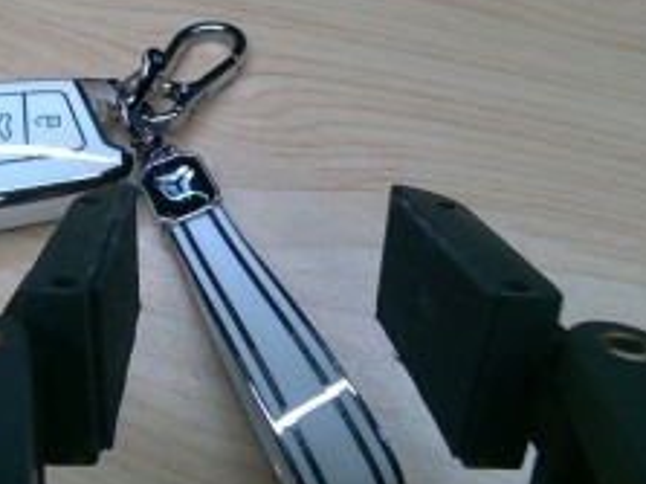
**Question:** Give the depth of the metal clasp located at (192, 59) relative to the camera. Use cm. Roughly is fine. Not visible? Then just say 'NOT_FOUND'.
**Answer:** around 18 centimeters

